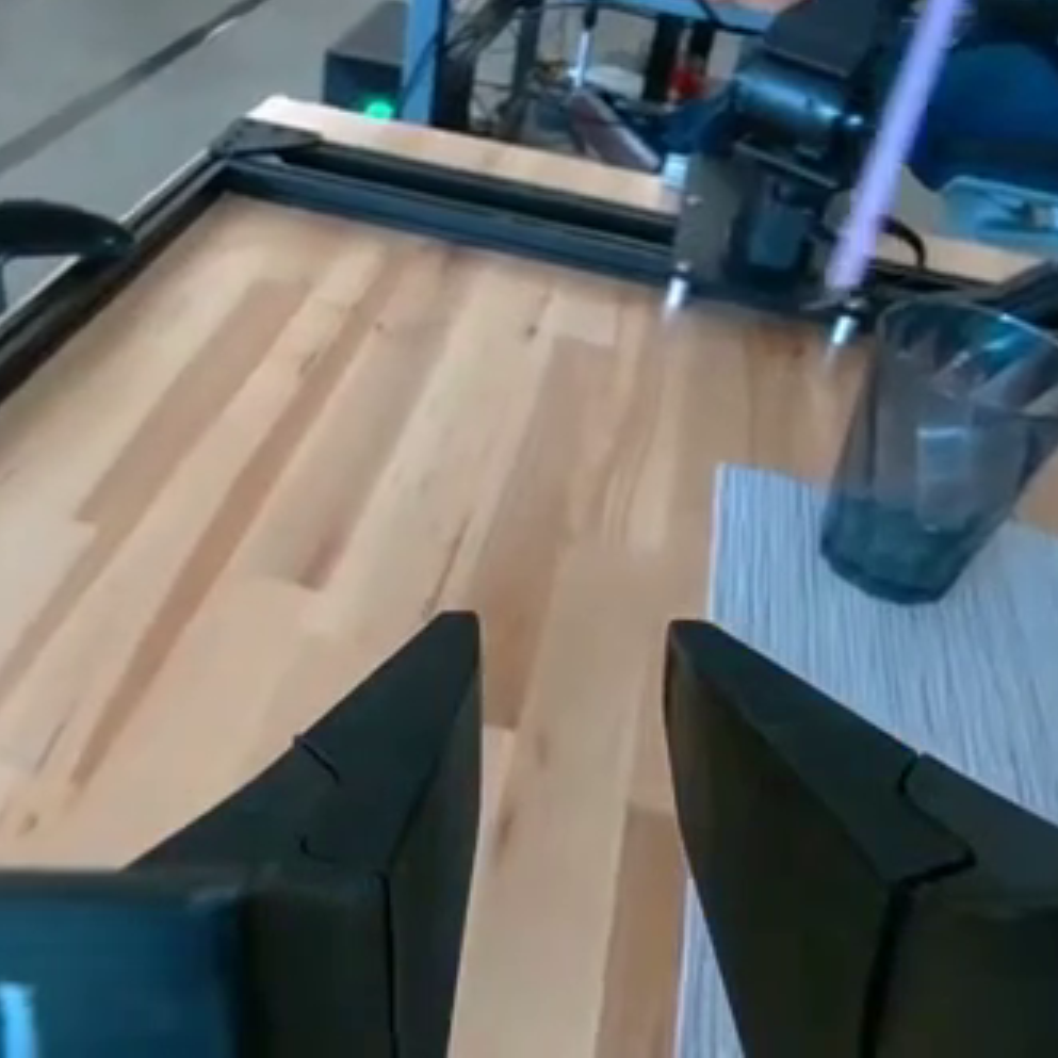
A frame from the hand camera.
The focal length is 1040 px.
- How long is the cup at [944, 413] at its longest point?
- 13.4 cm.
